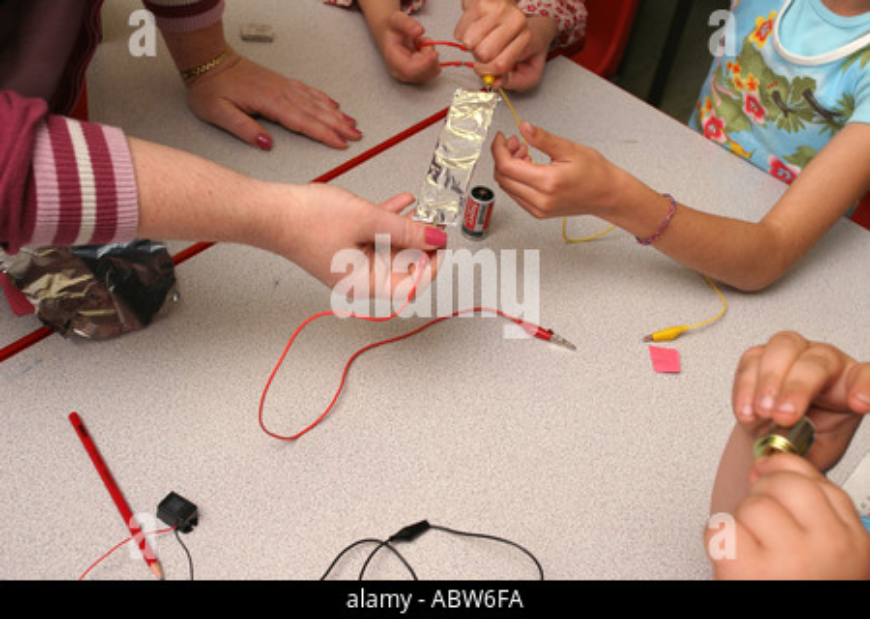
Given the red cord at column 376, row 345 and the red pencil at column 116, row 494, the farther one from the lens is the red cord.
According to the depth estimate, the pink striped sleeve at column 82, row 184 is 627 millimeters from the camera.
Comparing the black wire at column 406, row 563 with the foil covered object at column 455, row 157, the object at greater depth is the foil covered object.
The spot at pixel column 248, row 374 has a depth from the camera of 744 millimeters.
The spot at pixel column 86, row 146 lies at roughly 633 millimeters from the camera.
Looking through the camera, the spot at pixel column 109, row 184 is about 636 millimeters away.
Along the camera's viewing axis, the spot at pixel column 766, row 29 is 958 millimeters out.
